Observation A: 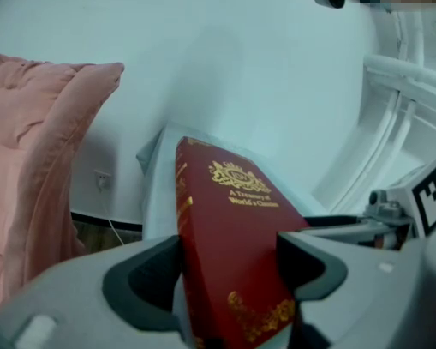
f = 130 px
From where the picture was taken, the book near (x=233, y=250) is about 8.7 cm away.
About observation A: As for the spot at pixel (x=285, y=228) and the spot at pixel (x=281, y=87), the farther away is the spot at pixel (x=281, y=87).
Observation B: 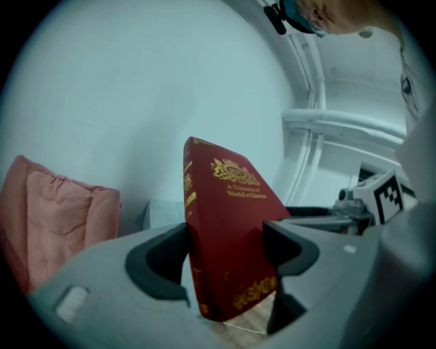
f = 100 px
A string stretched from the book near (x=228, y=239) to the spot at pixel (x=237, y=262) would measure 1.9 cm.
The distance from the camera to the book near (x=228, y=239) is 7.4 cm.
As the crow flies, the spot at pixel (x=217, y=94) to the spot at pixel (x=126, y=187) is 81.5 cm.
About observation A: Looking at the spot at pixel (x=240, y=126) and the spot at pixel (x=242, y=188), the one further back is the spot at pixel (x=240, y=126).
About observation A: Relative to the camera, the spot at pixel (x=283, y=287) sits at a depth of 7.4 cm.
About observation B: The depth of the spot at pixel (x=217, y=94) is 60.5 cm.
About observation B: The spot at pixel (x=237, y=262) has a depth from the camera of 6.1 cm.
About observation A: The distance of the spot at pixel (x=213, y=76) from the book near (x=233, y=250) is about 54.8 cm.
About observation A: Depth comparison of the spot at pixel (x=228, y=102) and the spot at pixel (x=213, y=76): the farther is the spot at pixel (x=228, y=102).
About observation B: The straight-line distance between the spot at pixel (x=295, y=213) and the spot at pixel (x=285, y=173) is 163.5 cm.
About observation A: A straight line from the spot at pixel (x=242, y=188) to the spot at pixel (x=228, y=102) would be 47.7 cm long.
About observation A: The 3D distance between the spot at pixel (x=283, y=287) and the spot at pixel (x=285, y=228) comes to 6.0 cm.
